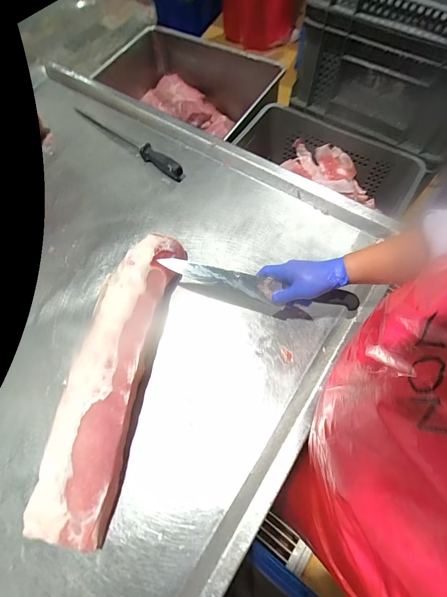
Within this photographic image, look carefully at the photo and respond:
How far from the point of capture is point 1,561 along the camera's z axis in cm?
47.9

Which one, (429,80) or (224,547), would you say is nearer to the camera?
(224,547)

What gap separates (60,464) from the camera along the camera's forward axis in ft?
1.536

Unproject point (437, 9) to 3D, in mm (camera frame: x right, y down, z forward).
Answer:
(453, -613, 648)

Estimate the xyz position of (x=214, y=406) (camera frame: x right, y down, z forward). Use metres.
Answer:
(-0.017, 0.193, 0.550)

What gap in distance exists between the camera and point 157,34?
4.052 ft

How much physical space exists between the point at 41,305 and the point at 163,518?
459 mm

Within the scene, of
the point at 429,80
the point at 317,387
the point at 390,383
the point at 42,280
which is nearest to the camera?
the point at 390,383

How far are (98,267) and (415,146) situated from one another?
93.0 cm

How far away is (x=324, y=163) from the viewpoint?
0.991 m

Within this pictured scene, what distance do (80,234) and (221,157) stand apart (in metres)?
0.380

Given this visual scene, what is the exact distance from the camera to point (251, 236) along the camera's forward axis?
2.224 feet

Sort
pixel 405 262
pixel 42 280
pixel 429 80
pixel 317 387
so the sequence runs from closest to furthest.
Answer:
pixel 405 262 → pixel 317 387 → pixel 42 280 → pixel 429 80

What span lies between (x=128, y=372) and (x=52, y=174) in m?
0.572

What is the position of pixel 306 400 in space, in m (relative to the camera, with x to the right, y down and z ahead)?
(0.141, 0.175, 0.521)

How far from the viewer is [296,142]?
1.021 meters

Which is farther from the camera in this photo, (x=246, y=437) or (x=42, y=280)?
(x=42, y=280)

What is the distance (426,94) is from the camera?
0.767m

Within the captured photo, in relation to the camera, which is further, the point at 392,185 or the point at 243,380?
the point at 392,185

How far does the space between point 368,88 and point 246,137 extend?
368 mm

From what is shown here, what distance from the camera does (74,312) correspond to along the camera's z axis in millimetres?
623

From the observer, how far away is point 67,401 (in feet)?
1.595

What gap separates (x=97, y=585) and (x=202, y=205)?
2.322 feet
